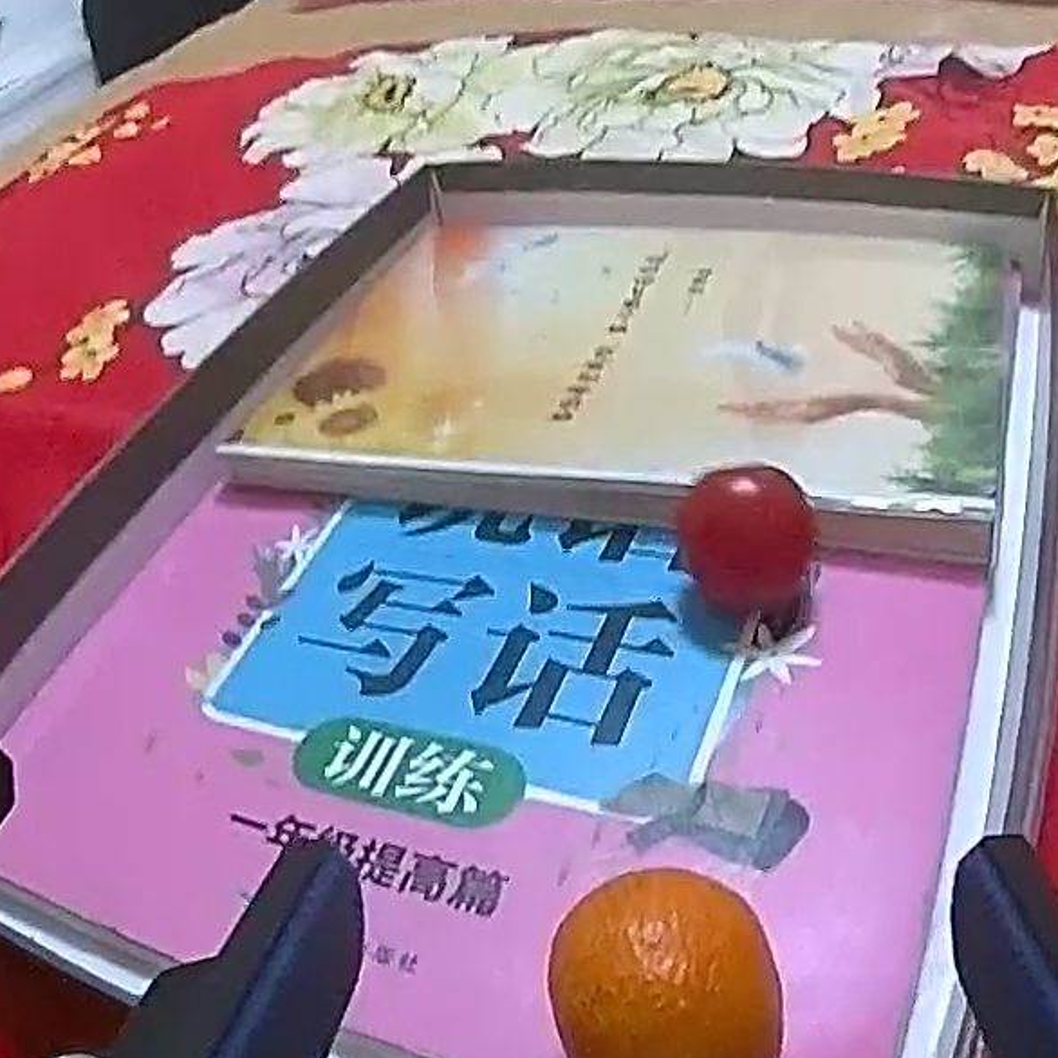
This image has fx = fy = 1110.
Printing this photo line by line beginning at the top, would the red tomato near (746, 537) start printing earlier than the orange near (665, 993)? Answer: yes
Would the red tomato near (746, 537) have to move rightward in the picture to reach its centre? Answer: no
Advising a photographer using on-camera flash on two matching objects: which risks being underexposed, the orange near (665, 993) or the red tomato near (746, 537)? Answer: the red tomato
